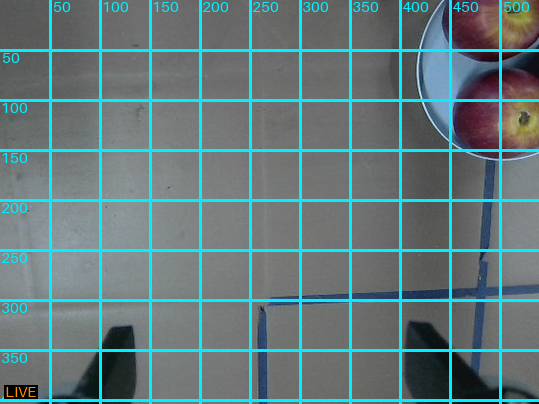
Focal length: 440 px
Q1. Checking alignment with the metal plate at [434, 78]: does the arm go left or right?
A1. right

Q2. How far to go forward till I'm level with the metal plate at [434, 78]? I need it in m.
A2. 0.281

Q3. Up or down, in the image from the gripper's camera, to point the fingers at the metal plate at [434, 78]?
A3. up

